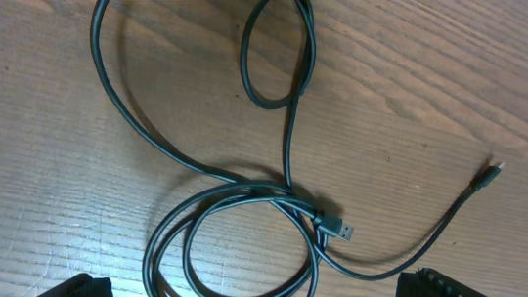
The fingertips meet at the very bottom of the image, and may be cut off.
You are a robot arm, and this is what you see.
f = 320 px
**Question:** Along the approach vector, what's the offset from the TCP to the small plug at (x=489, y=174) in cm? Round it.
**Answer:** ~19 cm.

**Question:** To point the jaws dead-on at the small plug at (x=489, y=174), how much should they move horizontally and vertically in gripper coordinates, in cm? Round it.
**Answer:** Right: 22 cm, down: 5 cm.

